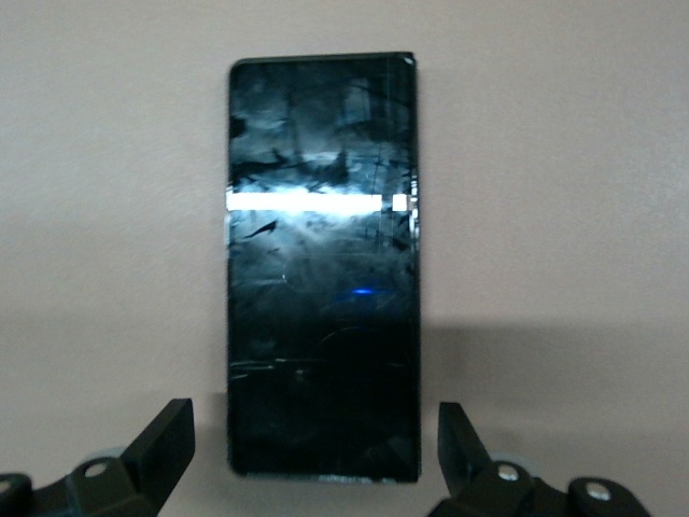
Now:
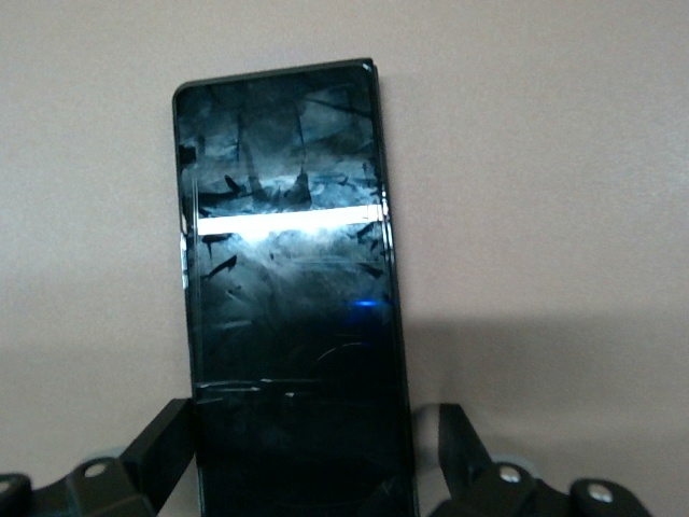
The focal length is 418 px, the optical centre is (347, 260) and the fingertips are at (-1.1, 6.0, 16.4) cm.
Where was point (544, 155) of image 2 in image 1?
[559, 154]
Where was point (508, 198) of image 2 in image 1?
[523, 191]
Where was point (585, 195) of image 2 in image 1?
[591, 193]
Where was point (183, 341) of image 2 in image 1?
[220, 295]
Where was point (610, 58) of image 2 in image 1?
[626, 72]
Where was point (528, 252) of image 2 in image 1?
[536, 240]
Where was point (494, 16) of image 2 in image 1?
[525, 23]
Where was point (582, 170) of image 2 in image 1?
[592, 171]
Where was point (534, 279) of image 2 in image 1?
[540, 265]
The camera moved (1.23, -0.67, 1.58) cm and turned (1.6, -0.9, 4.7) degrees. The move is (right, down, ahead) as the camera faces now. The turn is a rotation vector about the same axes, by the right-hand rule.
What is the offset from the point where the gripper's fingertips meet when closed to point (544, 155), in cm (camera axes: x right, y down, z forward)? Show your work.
Same point in image 1: (559, 154)
Lens distortion: small
Corrected for the turn = (559, 154) rotated by (-1.6, 0.9, -4.7) degrees = (557, 148)
Shift in x = 557 - 544 = 13 px
Pixels from centre = 557 - 347 = 210 px
Depth = (focal length * move right - pixels from centre * move ahead) / shift = (418 * 1.23 - 210 * 1.58) / 13 = (514.14 - 331.8) / 13 = 182.34 / 13 = 14.0 cm
Right of the camera = (x - centre x) * depth / focal length = (544 - 347) * 14.0 / 418 = 6.6 cm
Down from the camera = (y - centre y) * depth / focal length = (155 - 260) * 14.0 / 418 = -3.5 cm
From the fingertips = (right, down, depth) - fingertips = (6.6, -3.5, 14.0) - (-1.1, 6.0, 16.4) = (7.7, -9.5, -2.4) cm
Between the fingers? no
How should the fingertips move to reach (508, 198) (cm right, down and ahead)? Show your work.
Same point in image 1: (523, 191)
Lens distortion: small
Corrected for the turn = (523, 191) rotated by (-1.6, 0.9, -4.7) degrees = (524, 188)
Shift in x = 524 - 508 = 16 px
Pixels from centre = 524 - 347 = 177 px
Depth = (focal length * move right - pixels from centre * move ahead) / shift = (418 * 1.23 - 177 * 1.58) / 16 = (514.14 - 279.66) / 16 = 234.48 / 16 = 14.7 cm
Right of the camera = (x - centre x) * depth / focal length = (508 - 347) * 14.7 / 418 = 5.7 cm
Down from the camera = (y - centre y) * depth / focal length = (198 - 260) * 14.7 / 418 = -2.2 cm
From the fingertips = (right, down, depth) - fingertips = (5.7, -2.2, 14.7) - (-1.1, 6.0, 16.4) = (6.8, -8.2, -1.7) cm
Between the fingers? no
